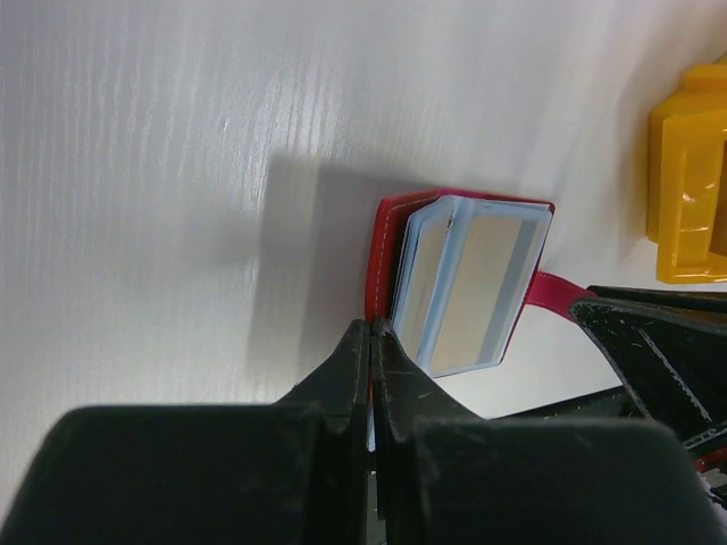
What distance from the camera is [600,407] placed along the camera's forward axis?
39.4 centimetres

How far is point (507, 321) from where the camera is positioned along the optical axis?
25.0 centimetres

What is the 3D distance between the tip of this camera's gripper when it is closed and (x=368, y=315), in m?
0.049

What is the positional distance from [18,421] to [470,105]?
0.204 m

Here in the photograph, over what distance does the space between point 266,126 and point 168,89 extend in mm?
31

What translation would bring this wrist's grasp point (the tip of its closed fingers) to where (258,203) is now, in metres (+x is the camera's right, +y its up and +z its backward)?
(-0.040, 0.044, -0.008)

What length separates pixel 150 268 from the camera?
0.146 m

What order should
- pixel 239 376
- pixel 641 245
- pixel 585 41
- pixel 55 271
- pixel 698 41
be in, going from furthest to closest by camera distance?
pixel 641 245
pixel 698 41
pixel 585 41
pixel 239 376
pixel 55 271

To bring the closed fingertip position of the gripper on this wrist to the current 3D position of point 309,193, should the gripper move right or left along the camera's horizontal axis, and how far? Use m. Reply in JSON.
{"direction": "left", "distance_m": 0.023}

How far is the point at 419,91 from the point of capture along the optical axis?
17.4 centimetres

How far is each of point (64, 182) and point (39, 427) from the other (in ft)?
0.277

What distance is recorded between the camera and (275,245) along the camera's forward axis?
0.167 meters

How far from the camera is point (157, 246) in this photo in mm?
145

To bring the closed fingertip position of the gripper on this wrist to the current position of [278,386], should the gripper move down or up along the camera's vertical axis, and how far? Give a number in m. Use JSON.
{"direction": "down", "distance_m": 0.031}

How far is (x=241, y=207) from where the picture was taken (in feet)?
0.507

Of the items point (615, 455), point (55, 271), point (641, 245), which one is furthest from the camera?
point (641, 245)

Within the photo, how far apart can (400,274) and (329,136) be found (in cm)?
6.4

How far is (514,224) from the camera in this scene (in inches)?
8.67

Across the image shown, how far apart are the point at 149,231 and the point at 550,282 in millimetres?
210

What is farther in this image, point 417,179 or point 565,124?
point 565,124

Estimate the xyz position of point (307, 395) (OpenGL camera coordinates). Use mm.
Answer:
(-12, -23, -84)

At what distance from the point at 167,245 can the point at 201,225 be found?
13 mm

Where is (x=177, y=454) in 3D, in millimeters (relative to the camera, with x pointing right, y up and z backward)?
(-14, -13, -32)

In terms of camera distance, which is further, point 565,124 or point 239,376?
point 565,124

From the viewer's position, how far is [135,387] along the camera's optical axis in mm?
160

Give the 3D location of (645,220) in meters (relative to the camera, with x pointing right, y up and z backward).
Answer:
(0.195, 0.037, -0.310)

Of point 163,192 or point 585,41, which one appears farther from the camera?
point 585,41
